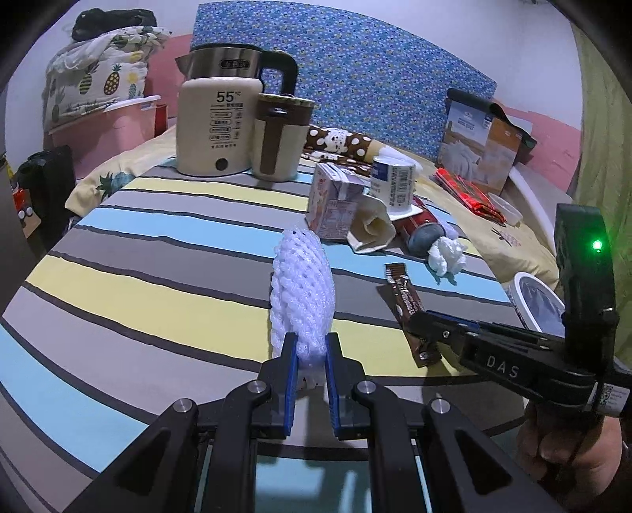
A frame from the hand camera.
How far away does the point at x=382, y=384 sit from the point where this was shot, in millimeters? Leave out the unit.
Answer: 146
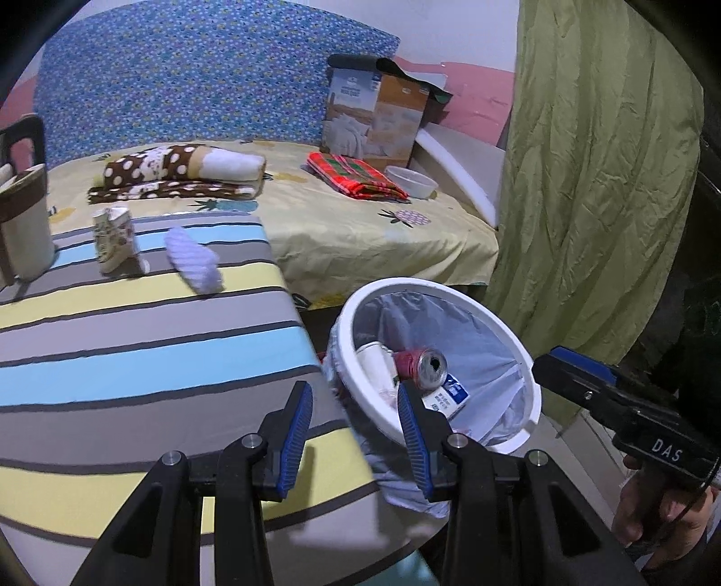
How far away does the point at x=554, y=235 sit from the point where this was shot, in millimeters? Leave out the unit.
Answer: 756
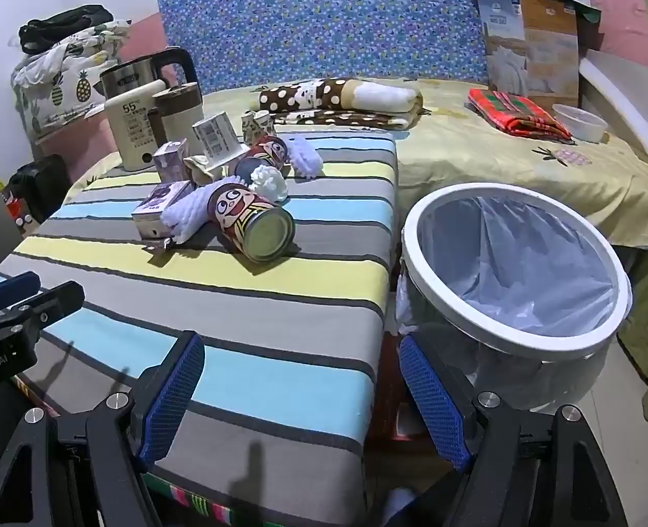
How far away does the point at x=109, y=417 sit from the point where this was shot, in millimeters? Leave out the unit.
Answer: 60
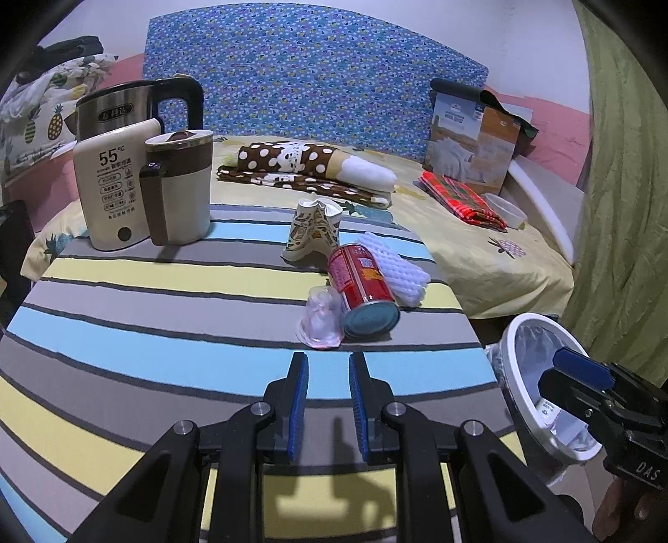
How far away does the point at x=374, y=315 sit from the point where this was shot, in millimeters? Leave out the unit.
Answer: 207
